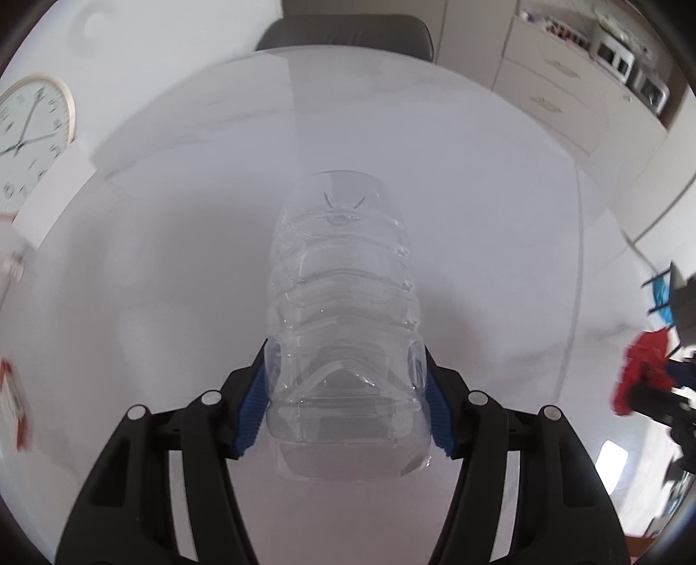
When the point at x=516, y=330 and the point at x=496, y=446 are compared by distance to the camera, the closer is the point at x=496, y=446.
The point at x=300, y=129 and the point at x=199, y=276 sit about twenty-one centimetres from each other.
The point at x=232, y=217 is at a depth of twenty-three centimetres.
